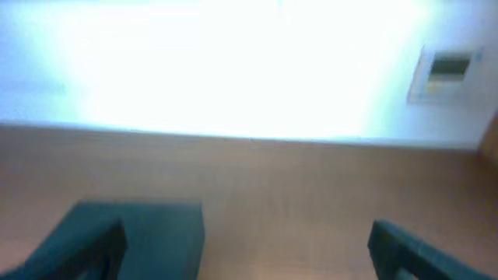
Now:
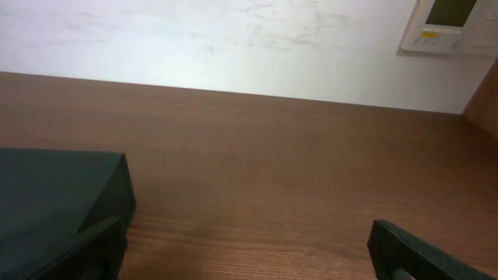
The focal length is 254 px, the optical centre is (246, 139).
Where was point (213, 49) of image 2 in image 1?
[251, 107]
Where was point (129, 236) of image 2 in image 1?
[206, 262]
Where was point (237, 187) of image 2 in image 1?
[276, 224]
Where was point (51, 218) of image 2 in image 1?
[173, 252]
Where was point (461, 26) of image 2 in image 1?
[461, 79]
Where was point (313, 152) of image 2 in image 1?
[335, 193]
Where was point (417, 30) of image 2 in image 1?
[421, 85]
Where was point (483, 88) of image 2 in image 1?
[493, 127]
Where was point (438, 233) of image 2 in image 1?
hidden
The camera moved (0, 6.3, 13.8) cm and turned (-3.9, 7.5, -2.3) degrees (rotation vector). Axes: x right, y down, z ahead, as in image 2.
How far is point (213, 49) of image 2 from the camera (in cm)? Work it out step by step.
Same point in image 1: (251, 107)
Lens distortion: small
Corrected for the turn = (251, 107) rotated by (3.9, -7.5, 2.3) degrees = (219, 89)
Parallax in y = 89 - 49 = 40 px
Pixels from centre = 89 - 139 = -50 px
Depth = (focal length * move down - pixels from centre * move ahead) / parallax = (254 * 6.3 - (-50) * 13.8) / 40 = (1600.2 - (-690)) / 40 = 2290.2 / 40 = 57.3 cm
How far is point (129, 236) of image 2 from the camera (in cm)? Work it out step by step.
Same point in image 1: (206, 262)
Lens distortion: small
Corrected for the turn = (206, 262) rotated by (3.9, -7.5, 2.3) degrees = (168, 242)
Parallax in x = 168 - 129 = 39 px
Pixels from centre = 168 - 246 = -78 px
Depth = (focal length * move right - pixels from centre * move ahead) / parallax = (254 * 0 - (-78) * 13.8) / 39 = (0 - (-1076.4)) / 39 = 1076.4 / 39 = 27.6 cm
